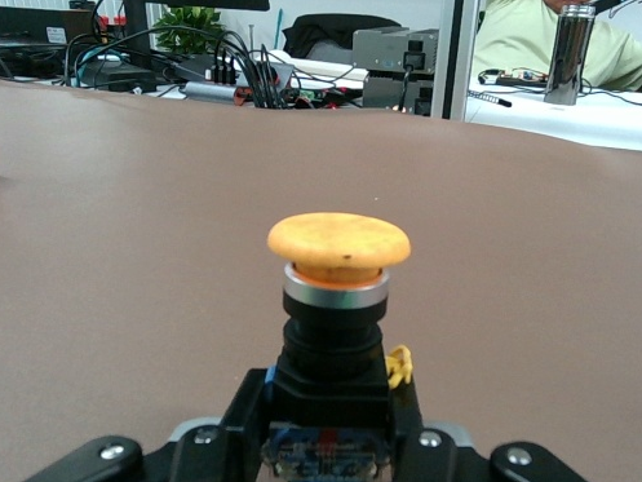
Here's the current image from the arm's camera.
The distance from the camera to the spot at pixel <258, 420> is 14.5 centimetres.
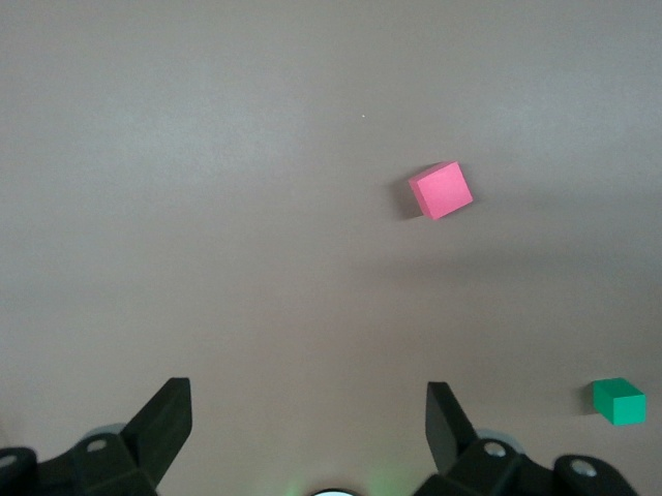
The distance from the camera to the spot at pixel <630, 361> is 65.6 centimetres.
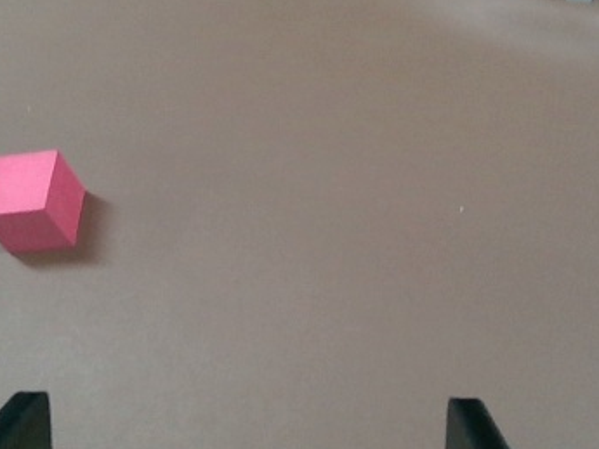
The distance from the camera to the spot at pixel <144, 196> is 58.1 centimetres.
